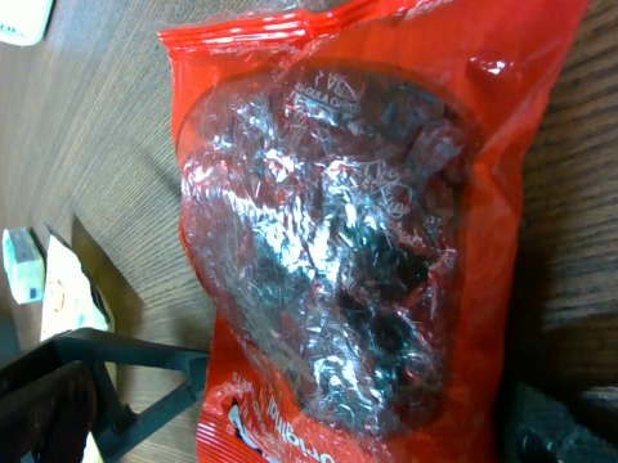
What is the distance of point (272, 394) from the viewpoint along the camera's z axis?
0.378ft

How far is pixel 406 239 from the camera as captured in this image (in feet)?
0.236

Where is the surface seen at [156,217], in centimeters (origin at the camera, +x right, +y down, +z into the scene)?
(-8.0, -0.7, 21.6)

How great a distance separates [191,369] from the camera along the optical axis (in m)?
0.184

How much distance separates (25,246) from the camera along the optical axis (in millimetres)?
420

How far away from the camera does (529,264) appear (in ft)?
0.294

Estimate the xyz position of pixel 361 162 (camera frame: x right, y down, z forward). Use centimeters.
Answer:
(0.9, -1.2, 7.4)

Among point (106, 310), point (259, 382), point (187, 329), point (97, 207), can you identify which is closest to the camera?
point (259, 382)

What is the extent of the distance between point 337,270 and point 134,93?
0.189 m

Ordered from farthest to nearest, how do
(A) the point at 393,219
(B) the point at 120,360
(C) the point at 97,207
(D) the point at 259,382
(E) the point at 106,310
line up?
(C) the point at 97,207
(E) the point at 106,310
(B) the point at 120,360
(D) the point at 259,382
(A) the point at 393,219

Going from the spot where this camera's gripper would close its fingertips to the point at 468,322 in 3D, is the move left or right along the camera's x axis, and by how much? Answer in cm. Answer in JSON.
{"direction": "right", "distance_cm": 3.2}

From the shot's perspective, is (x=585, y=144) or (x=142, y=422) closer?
(x=585, y=144)

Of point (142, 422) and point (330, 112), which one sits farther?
point (142, 422)

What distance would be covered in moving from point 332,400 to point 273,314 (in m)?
0.021

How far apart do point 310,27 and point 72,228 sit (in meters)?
0.310

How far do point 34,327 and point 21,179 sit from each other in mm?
184

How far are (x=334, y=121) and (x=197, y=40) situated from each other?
0.202 ft

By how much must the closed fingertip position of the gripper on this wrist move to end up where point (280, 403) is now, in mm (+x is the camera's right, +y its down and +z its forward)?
(-4, 10, 13)

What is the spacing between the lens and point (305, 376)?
0.290 ft

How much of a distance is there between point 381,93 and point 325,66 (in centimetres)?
1.4

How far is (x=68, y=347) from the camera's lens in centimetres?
18.9

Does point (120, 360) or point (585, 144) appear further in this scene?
point (120, 360)

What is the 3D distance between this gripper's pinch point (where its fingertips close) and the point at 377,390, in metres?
0.024

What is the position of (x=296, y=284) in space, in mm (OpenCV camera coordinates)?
(-2, 11, 84)

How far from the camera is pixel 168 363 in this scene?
185 mm

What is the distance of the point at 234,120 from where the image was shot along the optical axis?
0.310ft

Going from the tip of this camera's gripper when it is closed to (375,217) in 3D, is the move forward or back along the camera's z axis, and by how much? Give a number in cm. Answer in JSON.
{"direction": "back", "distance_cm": 2.2}
